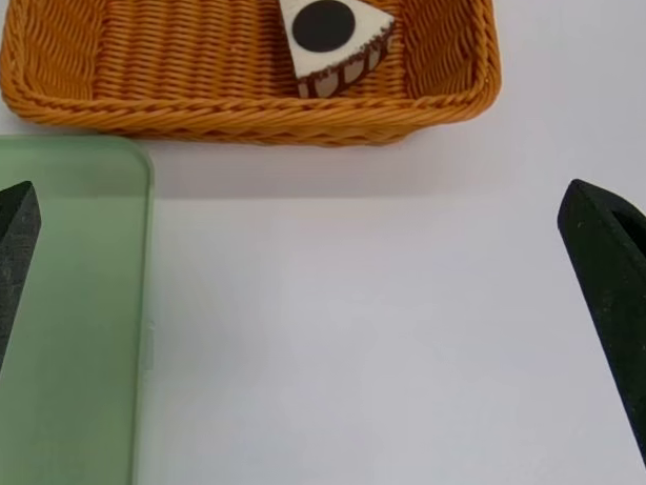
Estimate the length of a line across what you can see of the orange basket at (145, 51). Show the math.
True size ≈ 29.8 cm
Edge pixels: (8, 8), (491, 8)
Size in the image = 491 − 8 = 483 px
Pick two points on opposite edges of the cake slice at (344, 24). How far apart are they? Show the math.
True size ≈ 6.7 cm
Edge pixels: (286, 36), (389, 15)
Size in the image = √((389 − 286)² + (36 − 15)²) = 105 px
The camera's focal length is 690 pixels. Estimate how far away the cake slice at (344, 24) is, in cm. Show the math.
Depth = focal length × true size ÷ size in the image = 690 × 6.7 ÷ 105 = 44.0 cm
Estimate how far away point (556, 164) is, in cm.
47.2
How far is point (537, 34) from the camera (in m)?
0.519
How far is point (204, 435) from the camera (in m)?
0.402
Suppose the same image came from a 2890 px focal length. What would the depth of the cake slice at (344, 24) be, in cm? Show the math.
Depth = focal length × true size ÷ size in the image = 2890 × 6.7 ÷ 105 = 184.4 cm
